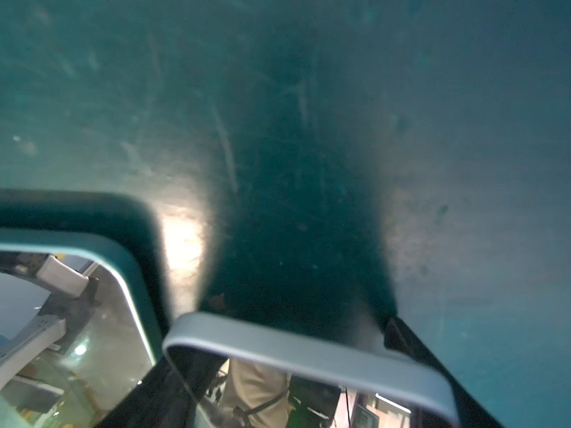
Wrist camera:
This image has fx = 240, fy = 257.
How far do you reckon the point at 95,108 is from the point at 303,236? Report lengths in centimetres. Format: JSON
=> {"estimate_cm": 6.5}
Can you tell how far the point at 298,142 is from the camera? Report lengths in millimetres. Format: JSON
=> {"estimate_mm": 63}
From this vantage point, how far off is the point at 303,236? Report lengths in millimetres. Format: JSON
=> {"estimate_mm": 78}
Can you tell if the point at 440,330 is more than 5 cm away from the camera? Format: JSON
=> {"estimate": true}
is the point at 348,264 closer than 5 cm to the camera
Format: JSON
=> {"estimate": false}
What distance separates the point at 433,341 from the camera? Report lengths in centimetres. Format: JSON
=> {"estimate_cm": 10.3}
